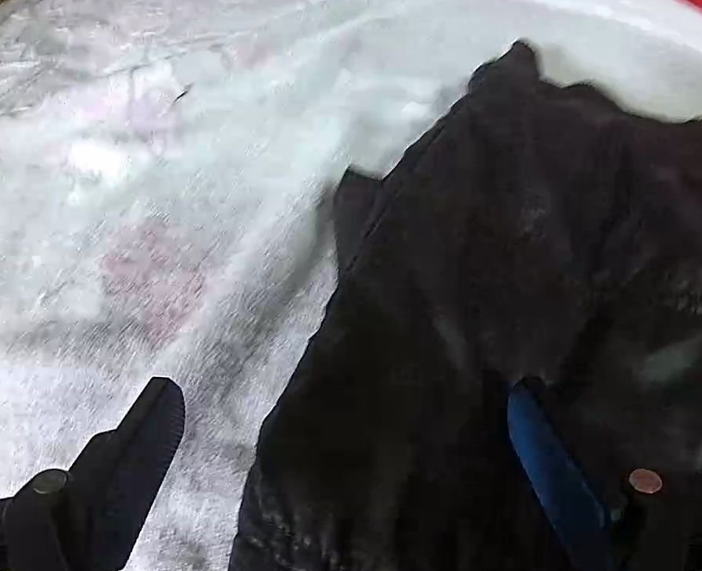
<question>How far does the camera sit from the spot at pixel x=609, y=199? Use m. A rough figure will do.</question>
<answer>0.17m</answer>
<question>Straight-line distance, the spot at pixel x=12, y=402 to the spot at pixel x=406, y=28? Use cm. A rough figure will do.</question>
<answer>34cm</answer>
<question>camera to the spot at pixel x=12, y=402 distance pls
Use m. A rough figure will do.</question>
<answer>0.17m</answer>
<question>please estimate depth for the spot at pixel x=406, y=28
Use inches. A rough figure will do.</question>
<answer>12in</answer>
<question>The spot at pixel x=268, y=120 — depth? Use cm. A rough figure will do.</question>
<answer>24cm</answer>
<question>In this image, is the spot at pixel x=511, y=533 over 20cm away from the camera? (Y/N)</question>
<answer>N</answer>
